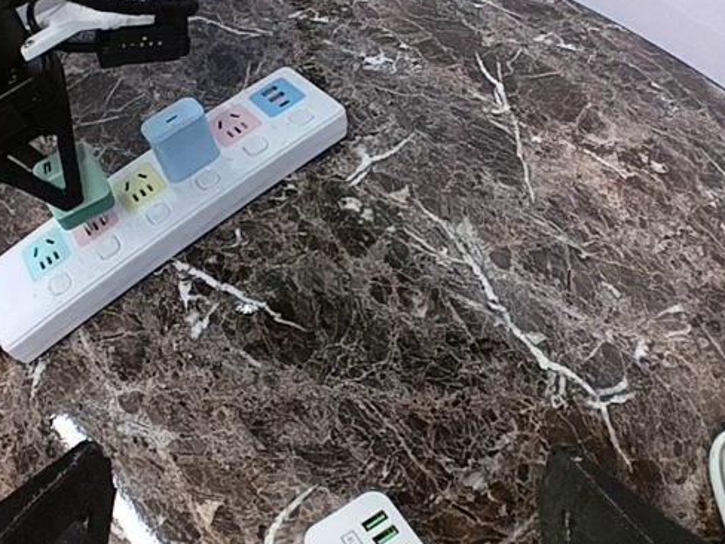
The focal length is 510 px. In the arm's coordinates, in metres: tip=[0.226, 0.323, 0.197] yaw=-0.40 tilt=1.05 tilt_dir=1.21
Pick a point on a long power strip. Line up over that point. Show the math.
Long power strip: at (61, 275)
Going straight down, the gripper lands at: (350, 509)
Gap right in the picture: about -0.192 m
Gap up in the picture: about 0.137 m
Picture right, in the arm's axes = (cos(yaw), sin(yaw)) = (cos(-0.40), sin(-0.40)) = (0.921, -0.389)
Picture up, in the arm's axes = (-sin(yaw), cos(yaw)) = (0.389, 0.921)
Move = gap right * picture right + gap up * picture up = -0.192 * (0.921, -0.389) + 0.137 * (0.389, 0.921) = (-0.124, 0.201) m
Target = tip + move = (0.226, 0.323) + (-0.124, 0.201) = (0.102, 0.524) m
Distance to move = sqrt((-0.124)^2 + 0.201^2) = 0.236 m
Lined up already (within 0.02 m)? 0.236 >= 0.02, so no
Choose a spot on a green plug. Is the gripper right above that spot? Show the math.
Green plug: at (97, 193)
Going straight down, the gripper lands at: (350, 509)
Gap right in the picture: about -0.156 m
Gap up in the picture: about 0.176 m
Picture right, in the arm's axes = (cos(yaw), sin(yaw)) = (cos(-0.40), sin(-0.40)) = (0.921, -0.389)
Picture up, in the arm's axes = (-sin(yaw), cos(yaw)) = (0.389, 0.921)
Move = gap right * picture right + gap up * picture up = -0.156 * (0.921, -0.389) + 0.176 * (0.389, 0.921) = (-0.075, 0.223) m
Target = tip + move = (0.226, 0.323) + (-0.075, 0.223) = (0.151, 0.546) m
Distance to move = sqrt((-0.075)^2 + 0.223^2) = 0.235 m
Lined up (within 0.02 m)? 0.235 >= 0.02, so no
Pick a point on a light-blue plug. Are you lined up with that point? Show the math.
Light-blue plug: at (180, 137)
Going straight down, the gripper lands at: (350, 509)
Gap right in the picture: about -0.106 m
Gap up in the picture: about 0.219 m
Picture right, in the arm's axes = (cos(yaw), sin(yaw)) = (cos(-0.40), sin(-0.40)) = (0.921, -0.389)
Picture up, in the arm's axes = (-sin(yaw), cos(yaw)) = (0.389, 0.921)
Move = gap right * picture right + gap up * picture up = -0.106 * (0.921, -0.389) + 0.219 * (0.389, 0.921) = (-0.012, 0.243) m
Target = tip + move = (0.226, 0.323) + (-0.012, 0.243) = (0.214, 0.566) m
Distance to move = sqrt((-0.012)^2 + 0.243^2) = 0.243 m
Lined up (within 0.02 m)? 0.243 >= 0.02, so no
